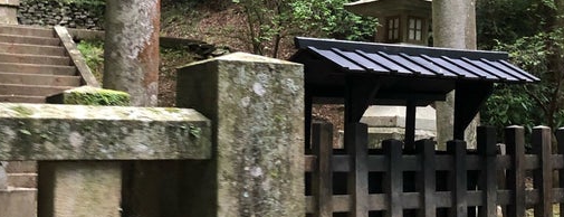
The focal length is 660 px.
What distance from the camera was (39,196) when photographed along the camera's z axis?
111 inches

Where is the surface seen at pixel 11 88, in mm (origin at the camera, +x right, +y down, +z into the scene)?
(-4475, -324, 10948)

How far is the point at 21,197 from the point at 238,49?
12.2 meters

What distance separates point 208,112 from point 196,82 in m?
0.22

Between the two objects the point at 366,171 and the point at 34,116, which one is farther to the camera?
the point at 366,171

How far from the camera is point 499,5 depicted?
13.8 meters

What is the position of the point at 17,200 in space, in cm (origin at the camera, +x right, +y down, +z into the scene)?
(-260, 90, 652)

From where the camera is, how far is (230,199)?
9.53 ft

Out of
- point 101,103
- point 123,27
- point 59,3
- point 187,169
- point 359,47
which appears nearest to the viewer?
point 187,169

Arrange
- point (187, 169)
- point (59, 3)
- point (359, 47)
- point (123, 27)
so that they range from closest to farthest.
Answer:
point (187, 169)
point (359, 47)
point (123, 27)
point (59, 3)

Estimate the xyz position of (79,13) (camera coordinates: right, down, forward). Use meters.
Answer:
(-6.50, -3.04, 21.19)

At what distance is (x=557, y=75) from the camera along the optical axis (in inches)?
514

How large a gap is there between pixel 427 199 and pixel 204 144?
1440 mm

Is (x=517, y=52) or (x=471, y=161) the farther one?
(x=517, y=52)

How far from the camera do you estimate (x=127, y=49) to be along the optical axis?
301 inches

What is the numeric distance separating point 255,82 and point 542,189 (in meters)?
2.21

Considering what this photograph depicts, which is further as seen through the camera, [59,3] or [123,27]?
[59,3]

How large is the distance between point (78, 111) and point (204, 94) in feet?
1.89

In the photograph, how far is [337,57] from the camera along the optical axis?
3554 mm

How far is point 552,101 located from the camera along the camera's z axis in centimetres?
1265

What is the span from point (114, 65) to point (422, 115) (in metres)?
5.42

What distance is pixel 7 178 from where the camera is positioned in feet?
22.9

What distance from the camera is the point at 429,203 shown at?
3.72m
